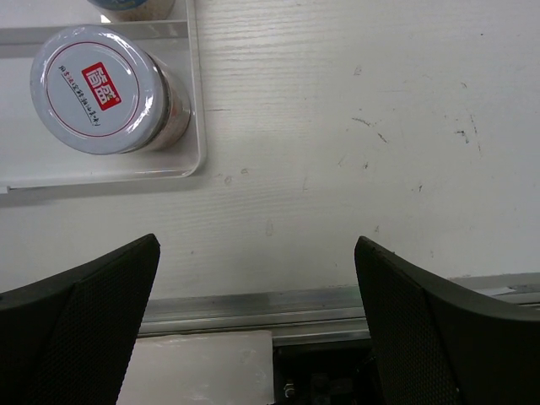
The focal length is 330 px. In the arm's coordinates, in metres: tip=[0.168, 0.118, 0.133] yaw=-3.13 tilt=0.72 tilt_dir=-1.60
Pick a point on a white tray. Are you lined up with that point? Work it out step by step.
White tray: at (35, 160)
Spot straight below the gripper: (257, 201)
Gap right in the picture ~ -0.174 m
Gap up in the picture ~ 0.033 m
Picture right, in the arm's axes = (cos(yaw), sin(yaw)) = (cos(-3.13), sin(-3.13)) = (-1.000, -0.012)
Picture up, in the arm's axes = (-sin(yaw), cos(yaw)) = (0.012, -1.000)
Move = gap right * picture right + gap up * picture up = -0.174 * (-1.000, -0.012) + 0.033 * (0.012, -1.000) = (0.174, -0.031) m
Target = tip + move = (0.168, 0.118) + (0.174, -0.031) = (0.342, 0.087) m
Length of the move = sqrt(0.174**2 + (-0.031)**2) = 0.177 m
Lined up (within 0.02 m)? 0.177 >= 0.02, so no
